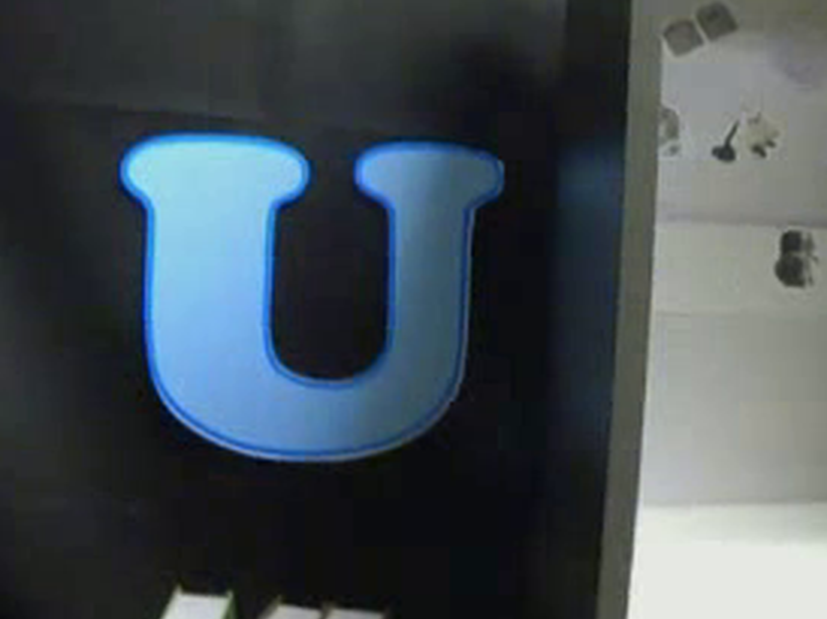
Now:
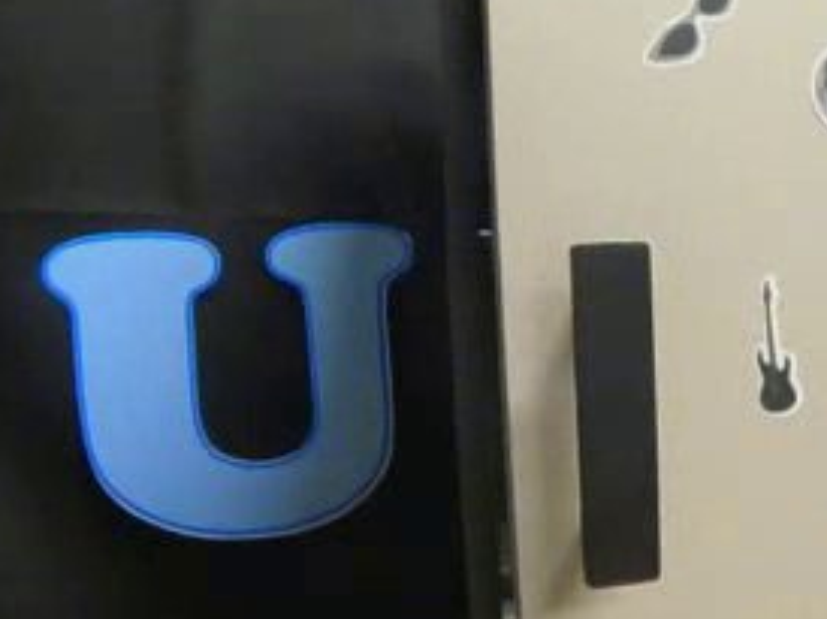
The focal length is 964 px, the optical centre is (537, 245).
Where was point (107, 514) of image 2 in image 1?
[163, 427]
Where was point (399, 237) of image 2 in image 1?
[493, 162]
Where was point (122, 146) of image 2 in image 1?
[215, 49]
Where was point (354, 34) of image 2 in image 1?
out of view
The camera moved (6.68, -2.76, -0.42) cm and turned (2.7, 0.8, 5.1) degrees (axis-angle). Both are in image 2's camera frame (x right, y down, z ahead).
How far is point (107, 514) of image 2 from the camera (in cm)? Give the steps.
Match in image 1: (163, 427)
Lens distortion: too large to triangulate
Depth: about 78.6 cm
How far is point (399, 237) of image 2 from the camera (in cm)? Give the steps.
Match in image 1: (493, 162)
Lens distortion: too large to triangulate
Depth: about 86.6 cm
